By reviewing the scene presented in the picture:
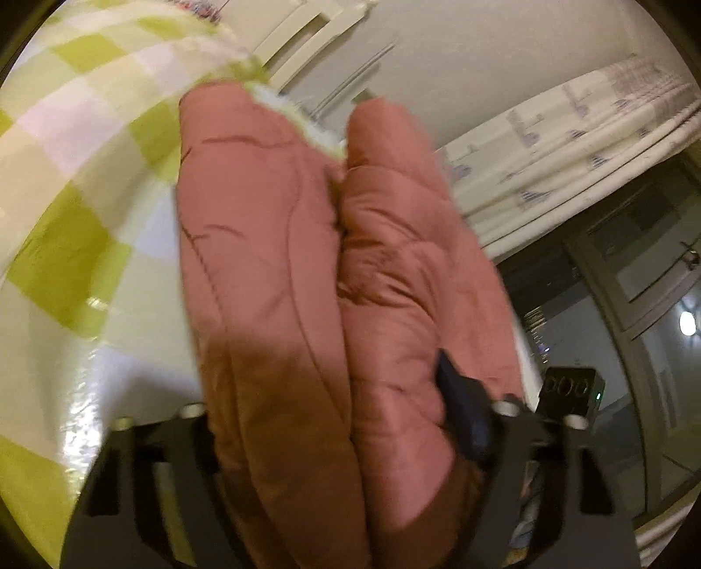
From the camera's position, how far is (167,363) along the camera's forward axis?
10.2 cm

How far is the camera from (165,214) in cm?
13.2

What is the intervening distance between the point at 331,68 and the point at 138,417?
1.203 m

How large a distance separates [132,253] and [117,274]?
0.015 m

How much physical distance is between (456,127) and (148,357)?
4.673 ft

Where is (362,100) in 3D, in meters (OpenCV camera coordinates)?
(0.059, -0.810, 0.961)

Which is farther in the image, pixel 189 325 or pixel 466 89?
pixel 466 89

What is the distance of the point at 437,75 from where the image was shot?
0.864 metres

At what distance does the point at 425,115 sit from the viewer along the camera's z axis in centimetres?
103.5

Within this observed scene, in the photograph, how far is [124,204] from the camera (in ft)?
0.350

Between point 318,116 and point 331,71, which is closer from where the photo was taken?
point 331,71

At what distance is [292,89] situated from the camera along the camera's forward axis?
0.878 metres

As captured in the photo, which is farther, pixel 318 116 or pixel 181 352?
pixel 318 116

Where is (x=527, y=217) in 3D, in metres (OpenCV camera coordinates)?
(0.570, -0.224, 0.705)

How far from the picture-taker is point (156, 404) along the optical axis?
8.8cm

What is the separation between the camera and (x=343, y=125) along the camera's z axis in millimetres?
1052

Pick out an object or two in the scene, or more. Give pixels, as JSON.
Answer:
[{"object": "green-and-white checked bedspread", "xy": [79, 209]}, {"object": "dark window", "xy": [648, 271]}]

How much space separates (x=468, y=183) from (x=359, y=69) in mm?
655
